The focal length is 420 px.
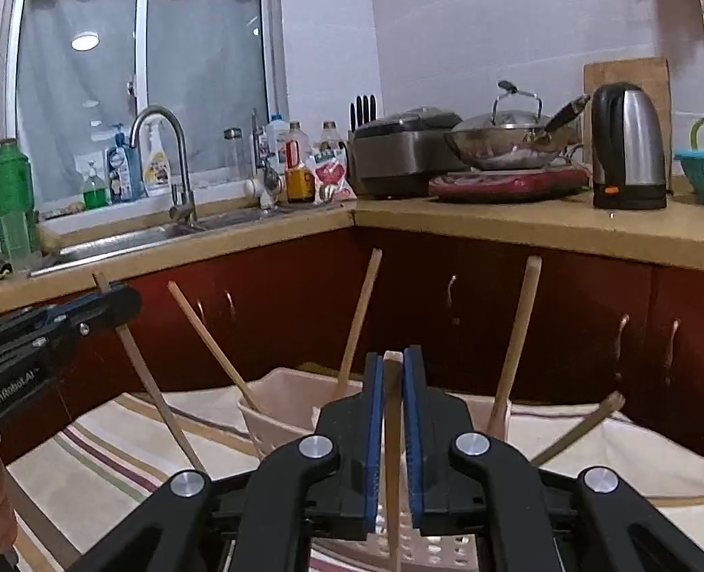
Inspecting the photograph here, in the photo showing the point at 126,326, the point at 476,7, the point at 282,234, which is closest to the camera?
the point at 126,326

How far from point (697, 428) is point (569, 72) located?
0.991 metres

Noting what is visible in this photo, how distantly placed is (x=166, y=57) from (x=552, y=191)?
1427mm

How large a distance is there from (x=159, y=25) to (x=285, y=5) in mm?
509

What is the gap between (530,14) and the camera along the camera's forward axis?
976mm

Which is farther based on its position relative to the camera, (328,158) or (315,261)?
(328,158)

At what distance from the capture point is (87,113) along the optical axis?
119.4 cm

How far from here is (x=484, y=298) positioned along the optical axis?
2.389ft

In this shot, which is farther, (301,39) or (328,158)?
(301,39)

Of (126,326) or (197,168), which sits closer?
(126,326)

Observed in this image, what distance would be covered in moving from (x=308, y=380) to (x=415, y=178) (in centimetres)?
83.2

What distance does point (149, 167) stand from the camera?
4.128 feet

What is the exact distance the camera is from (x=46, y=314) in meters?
0.183

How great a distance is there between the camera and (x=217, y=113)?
1.462m

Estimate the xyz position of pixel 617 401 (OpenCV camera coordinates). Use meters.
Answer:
(0.096, 0.044, 0.125)

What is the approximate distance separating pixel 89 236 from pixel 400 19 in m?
1.427

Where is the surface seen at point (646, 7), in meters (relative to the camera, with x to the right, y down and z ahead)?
(0.740, -0.711, 0.677)

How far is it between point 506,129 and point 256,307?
0.673 metres

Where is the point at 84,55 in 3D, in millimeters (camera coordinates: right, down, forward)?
(-1031, -827, 1128)

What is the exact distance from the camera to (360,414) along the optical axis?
95 mm

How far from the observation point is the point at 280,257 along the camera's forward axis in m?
0.931

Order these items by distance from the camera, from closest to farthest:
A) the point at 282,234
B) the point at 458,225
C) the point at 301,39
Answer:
the point at 458,225 → the point at 282,234 → the point at 301,39

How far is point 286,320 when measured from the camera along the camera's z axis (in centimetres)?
96.3
